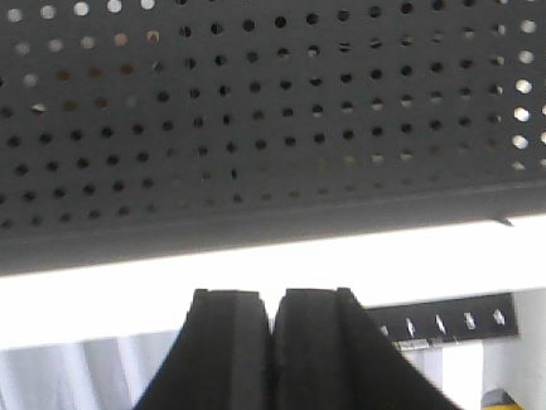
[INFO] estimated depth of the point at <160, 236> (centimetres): 35.8
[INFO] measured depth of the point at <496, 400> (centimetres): 133.1
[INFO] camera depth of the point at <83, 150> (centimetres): 33.3
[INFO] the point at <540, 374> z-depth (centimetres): 123.3
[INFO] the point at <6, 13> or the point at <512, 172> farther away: point at <512, 172>
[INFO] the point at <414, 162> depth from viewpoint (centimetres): 34.8
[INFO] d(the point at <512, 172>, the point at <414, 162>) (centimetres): 5.7
